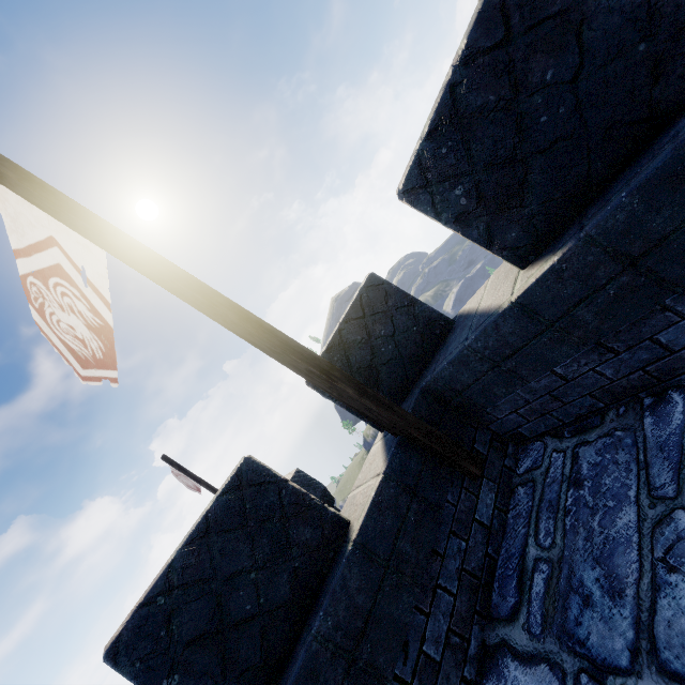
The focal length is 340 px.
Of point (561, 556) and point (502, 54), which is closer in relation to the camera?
point (502, 54)

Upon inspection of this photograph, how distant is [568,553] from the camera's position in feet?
6.57

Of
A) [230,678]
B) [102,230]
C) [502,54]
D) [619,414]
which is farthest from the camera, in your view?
[102,230]

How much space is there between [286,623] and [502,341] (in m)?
2.34

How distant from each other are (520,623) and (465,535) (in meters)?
0.58

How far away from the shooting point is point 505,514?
2717 millimetres

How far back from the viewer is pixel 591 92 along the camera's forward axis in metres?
1.53

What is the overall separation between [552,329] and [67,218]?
13.0 ft

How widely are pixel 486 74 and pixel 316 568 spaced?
313cm

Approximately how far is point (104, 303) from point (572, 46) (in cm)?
428

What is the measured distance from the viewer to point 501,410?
2.85 meters

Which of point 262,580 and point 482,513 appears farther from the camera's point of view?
point 482,513

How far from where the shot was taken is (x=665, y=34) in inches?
52.3

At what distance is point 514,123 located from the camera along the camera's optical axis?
1732 millimetres

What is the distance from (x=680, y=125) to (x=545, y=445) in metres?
2.21

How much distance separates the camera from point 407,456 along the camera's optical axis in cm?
275

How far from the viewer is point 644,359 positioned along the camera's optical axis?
1.97 meters

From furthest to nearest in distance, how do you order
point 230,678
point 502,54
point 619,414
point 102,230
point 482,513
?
point 102,230, point 482,513, point 619,414, point 230,678, point 502,54

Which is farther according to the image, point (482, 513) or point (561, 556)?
point (482, 513)

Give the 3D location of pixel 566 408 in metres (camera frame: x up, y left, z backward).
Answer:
(-0.48, -1.64, -2.50)

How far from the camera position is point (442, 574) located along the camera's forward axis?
7.78 feet

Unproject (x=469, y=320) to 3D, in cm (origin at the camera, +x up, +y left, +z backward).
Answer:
(18, -105, -285)

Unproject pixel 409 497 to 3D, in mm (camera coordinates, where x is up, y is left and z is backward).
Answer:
(-1166, -504, -2582)
